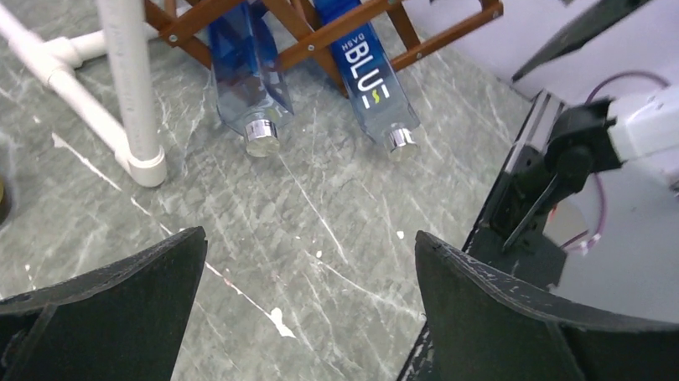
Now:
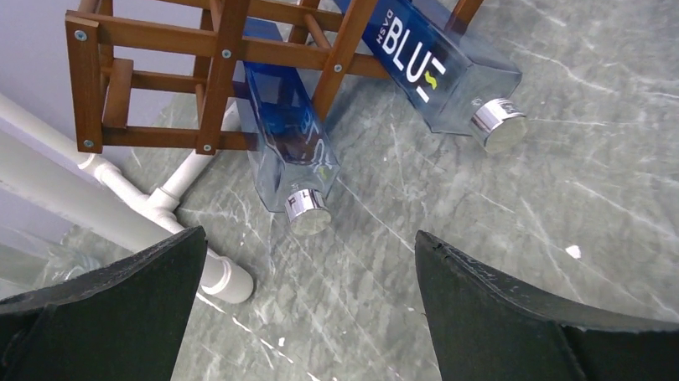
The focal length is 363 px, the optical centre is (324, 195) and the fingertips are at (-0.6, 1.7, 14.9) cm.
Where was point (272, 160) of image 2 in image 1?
[258, 85]
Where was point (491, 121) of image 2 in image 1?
[399, 141]
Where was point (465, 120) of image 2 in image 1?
[382, 133]
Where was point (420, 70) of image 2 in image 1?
[370, 86]
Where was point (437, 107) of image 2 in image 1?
[371, 115]
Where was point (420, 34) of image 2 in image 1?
[379, 64]
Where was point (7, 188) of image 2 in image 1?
out of view
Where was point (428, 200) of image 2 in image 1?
[327, 172]
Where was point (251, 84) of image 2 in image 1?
[244, 14]
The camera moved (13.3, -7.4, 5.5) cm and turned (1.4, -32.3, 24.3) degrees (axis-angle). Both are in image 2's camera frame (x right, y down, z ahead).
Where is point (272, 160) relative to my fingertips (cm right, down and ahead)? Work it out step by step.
Match in image 1: (258, 85)
Lens distortion: small
With the camera's turn undone = (258, 85) rotated by (-1.4, 32.3, -24.3) degrees = (423, 85)
Disparity in x = 423 - 272 = 151 px
Pixels from centre = 423 - 324 = 99 px
Depth = (focal length · move right - pixels from centre · move ahead) / disparity = (363 · 13.3 - 99 · 5.5) / 151 = (4827.9 - 544.5) / 151 = 4283.4 / 151 = 28.4 cm
Right of the camera = (x - centre x) · depth / focal length = (272 - 324) · 28.4 / 363 = -4.1 cm
Down from the camera = (y - centre y) · depth / focal length = (160 - 195) · 28.4 / 363 = -2.7 cm
Offset = (right, down, depth) - fingertips = (-4.1, -2.7, 28.4) - (-0.6, 1.7, 14.9) = (-3.5, -4.4, 13.5) cm
Between the fingers? no
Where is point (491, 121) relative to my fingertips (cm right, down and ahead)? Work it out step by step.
Match in image 1: (399, 141)
Lens distortion: small
With the camera's turn undone = (399, 141) rotated by (-1.4, 32.3, -24.3) degrees = (621, 47)
Disparity in x = 621 - 491 = 130 px
Pixels from centre = 621 - 324 = 297 px
Depth = (focal length · move right - pixels from centre · move ahead) / disparity = (363 · 13.3 - 297 · 5.5) / 130 = (4827.9 - 1633.5) / 130 = 3194.4 / 130 = 24.6 cm
Right of the camera = (x - centre x) · depth / focal length = (491 - 324) · 24.6 / 363 = 11.3 cm
Down from the camera = (y - centre y) · depth / focal length = (121 - 195) · 24.6 / 363 = -5.0 cm
Offset = (right, down, depth) - fingertips = (11.3, -5.0, 24.6) - (-0.6, 1.7, 14.9) = (11.9, -6.7, 9.7) cm
Between the fingers? no
